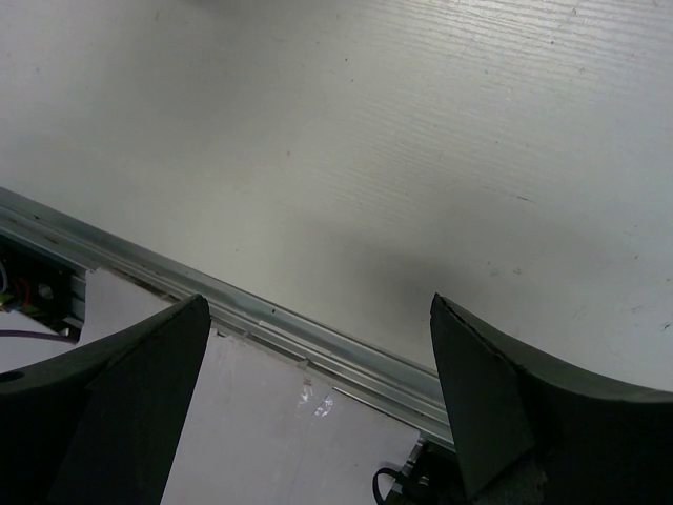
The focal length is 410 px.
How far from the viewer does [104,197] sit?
15.49 inches

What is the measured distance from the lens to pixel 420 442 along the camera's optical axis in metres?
0.371

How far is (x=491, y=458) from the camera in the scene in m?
0.092

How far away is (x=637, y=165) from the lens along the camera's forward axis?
245 mm

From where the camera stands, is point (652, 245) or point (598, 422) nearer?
point (598, 422)

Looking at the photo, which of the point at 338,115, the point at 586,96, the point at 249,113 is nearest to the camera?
the point at 586,96

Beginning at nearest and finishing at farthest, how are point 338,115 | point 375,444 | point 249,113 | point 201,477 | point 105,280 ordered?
point 338,115, point 249,113, point 375,444, point 105,280, point 201,477

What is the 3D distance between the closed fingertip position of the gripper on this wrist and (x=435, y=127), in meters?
0.179

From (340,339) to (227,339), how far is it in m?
0.115

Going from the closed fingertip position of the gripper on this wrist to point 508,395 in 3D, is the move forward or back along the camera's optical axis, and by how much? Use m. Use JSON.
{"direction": "back", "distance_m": 0.067}

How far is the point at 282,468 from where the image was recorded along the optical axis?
444mm

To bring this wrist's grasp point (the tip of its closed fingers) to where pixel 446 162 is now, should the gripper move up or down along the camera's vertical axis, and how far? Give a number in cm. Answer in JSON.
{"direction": "up", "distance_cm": 8.2}

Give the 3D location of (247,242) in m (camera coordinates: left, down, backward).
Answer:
(0.077, -0.014, -0.358)

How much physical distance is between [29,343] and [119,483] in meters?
0.563

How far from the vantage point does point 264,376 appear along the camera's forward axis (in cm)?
40.2

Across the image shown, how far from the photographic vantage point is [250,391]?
0.416 m

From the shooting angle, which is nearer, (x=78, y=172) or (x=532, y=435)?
(x=532, y=435)

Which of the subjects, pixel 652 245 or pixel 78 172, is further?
pixel 78 172

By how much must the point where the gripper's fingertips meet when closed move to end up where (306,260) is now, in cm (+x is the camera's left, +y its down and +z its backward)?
(1.9, -1.5, -19.5)

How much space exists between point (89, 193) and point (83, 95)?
0.091m

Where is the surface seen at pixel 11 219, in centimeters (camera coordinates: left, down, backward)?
(36.7, -4.4, -45.8)

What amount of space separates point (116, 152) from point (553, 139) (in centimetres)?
35.5

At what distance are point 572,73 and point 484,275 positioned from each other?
139mm

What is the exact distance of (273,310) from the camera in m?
0.383

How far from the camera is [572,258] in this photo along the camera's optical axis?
276 mm

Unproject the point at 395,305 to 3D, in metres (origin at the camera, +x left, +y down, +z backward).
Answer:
(-0.048, 0.038, -0.332)
